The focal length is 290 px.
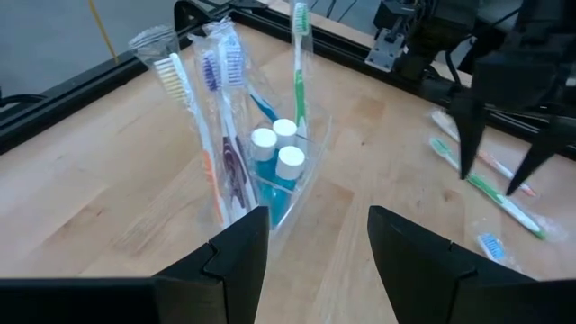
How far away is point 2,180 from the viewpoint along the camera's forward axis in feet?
0.915

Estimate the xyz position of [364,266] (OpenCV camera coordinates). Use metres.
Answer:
(0.074, 0.103, 0.294)

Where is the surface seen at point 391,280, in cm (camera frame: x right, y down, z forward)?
(3.0, 3.5, 8.8)

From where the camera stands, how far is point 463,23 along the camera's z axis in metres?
0.441

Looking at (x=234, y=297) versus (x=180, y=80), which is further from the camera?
(x=180, y=80)

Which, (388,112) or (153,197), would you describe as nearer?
(153,197)

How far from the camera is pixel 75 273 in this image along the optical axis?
0.240 metres

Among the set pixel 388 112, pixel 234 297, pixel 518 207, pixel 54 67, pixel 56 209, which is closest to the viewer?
pixel 234 297

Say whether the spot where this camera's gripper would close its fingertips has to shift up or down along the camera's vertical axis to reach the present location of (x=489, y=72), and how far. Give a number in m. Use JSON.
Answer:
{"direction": "up", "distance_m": 0.092}

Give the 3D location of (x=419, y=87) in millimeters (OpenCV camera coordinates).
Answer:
(230, -137, 516)

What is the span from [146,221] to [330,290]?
0.188m

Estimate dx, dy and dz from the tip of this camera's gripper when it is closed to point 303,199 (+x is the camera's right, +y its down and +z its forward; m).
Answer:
(0.005, 0.020, 0.224)

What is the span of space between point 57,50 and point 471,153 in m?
2.249

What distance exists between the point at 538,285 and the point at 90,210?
329mm

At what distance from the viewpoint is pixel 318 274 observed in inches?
11.01

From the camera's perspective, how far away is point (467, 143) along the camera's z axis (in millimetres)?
308

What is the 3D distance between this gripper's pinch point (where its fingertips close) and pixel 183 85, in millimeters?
169

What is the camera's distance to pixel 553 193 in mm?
423

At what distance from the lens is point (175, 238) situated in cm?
27.6

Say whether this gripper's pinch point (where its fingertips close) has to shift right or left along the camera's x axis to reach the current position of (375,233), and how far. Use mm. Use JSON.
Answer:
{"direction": "right", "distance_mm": 19}

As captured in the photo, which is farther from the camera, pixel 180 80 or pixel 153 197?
pixel 153 197

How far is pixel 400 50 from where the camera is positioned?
0.589 metres

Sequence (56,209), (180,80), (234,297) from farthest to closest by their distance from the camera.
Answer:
(56,209) > (180,80) > (234,297)

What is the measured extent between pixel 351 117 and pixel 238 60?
0.278 metres

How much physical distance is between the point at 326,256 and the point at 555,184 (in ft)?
1.320

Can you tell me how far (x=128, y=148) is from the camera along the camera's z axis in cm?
33.2

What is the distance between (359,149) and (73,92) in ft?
1.214
